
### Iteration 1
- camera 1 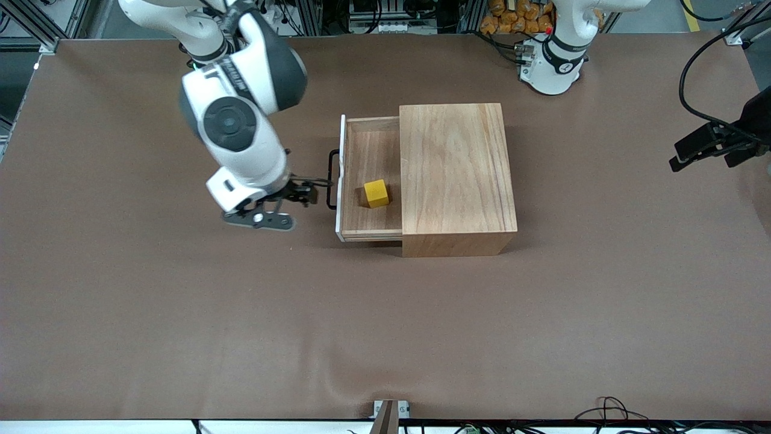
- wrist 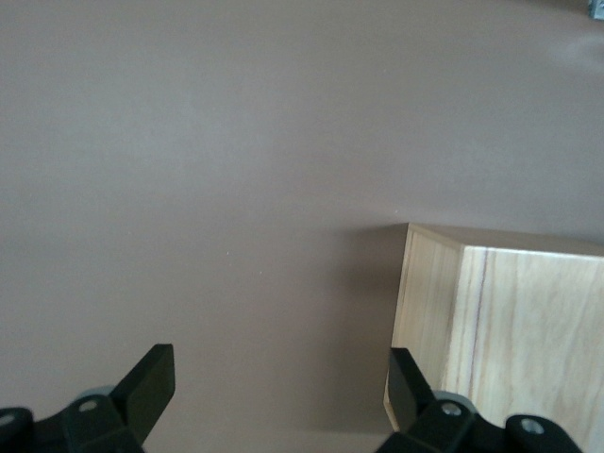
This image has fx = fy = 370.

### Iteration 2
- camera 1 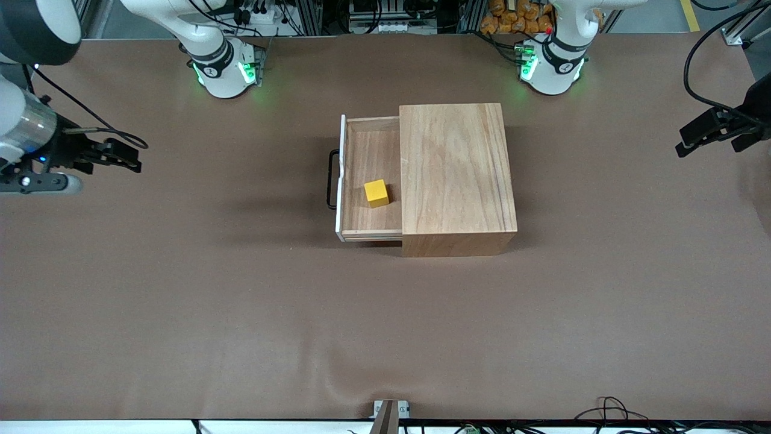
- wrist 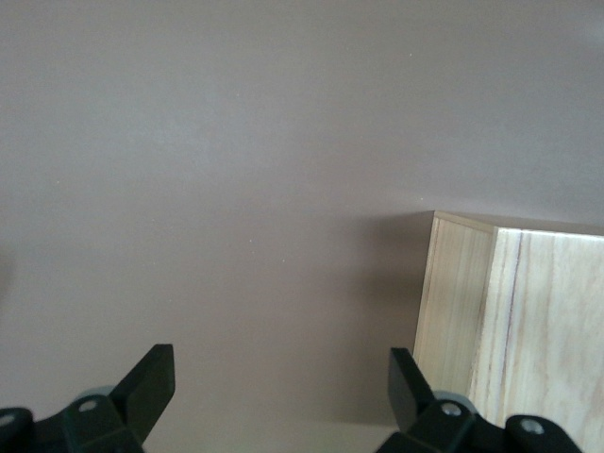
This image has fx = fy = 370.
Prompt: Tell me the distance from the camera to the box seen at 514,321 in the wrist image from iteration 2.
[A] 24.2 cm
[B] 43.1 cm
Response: B

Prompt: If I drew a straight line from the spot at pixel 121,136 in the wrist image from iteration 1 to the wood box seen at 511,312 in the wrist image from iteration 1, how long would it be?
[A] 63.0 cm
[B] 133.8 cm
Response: A

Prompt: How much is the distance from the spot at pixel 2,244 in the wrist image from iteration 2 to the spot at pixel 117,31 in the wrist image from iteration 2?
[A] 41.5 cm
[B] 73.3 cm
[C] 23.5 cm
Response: A

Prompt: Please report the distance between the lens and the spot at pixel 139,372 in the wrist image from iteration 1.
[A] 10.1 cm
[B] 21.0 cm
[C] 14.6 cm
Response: C

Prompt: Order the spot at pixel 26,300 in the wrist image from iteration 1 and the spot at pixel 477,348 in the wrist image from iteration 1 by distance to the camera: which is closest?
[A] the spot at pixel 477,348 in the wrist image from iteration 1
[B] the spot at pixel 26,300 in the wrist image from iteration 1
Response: A

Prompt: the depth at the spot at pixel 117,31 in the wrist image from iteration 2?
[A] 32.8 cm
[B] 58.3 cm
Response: B

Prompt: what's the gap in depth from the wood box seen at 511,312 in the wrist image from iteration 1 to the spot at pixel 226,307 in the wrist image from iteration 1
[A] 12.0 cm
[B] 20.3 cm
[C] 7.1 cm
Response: B

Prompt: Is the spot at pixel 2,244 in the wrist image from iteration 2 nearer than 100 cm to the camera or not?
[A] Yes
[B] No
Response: A

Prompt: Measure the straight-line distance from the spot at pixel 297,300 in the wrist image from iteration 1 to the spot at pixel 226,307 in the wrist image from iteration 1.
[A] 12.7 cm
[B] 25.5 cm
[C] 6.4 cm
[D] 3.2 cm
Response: A

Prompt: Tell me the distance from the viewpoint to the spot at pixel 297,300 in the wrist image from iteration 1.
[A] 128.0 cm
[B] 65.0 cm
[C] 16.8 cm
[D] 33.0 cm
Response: B

